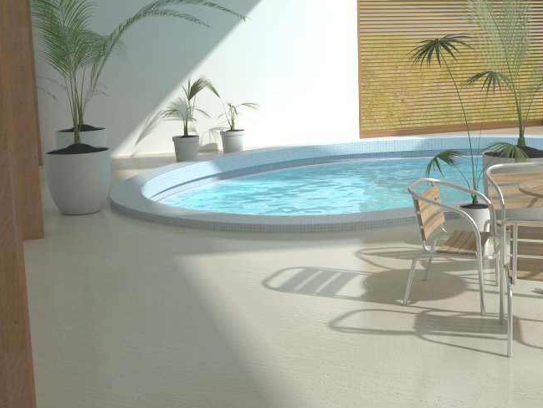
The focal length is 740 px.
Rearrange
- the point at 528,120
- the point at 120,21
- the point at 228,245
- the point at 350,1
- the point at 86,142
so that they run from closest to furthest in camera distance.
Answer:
the point at 228,245 → the point at 86,142 → the point at 120,21 → the point at 350,1 → the point at 528,120

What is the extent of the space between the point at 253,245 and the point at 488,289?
2.09m

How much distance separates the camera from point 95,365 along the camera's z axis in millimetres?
3957

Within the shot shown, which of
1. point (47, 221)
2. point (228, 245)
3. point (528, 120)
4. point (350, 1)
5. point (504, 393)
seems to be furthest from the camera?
point (528, 120)

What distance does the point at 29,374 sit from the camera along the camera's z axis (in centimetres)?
194

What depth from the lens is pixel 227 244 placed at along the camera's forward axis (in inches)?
249

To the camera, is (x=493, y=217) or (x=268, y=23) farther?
(x=268, y=23)

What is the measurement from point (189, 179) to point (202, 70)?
263 cm

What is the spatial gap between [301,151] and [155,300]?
24.2 feet

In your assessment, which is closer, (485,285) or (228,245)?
(485,285)

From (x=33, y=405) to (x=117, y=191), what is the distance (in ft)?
21.8

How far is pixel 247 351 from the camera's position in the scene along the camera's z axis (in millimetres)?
4047

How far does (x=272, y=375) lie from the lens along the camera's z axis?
3.73 m

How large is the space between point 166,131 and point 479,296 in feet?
28.1

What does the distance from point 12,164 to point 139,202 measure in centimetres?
603

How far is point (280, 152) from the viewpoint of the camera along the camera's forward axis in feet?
38.8

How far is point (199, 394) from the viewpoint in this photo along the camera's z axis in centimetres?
357

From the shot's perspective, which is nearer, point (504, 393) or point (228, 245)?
point (504, 393)

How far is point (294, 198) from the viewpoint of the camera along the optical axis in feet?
31.1

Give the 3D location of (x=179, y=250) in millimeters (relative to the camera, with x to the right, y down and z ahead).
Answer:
(-753, 381, 6170)

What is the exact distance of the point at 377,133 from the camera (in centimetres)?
1354

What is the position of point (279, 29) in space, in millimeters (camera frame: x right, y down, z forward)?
(141, -2963, 12489)

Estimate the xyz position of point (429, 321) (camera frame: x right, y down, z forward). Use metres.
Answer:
(0.93, 0.68, 4.36)
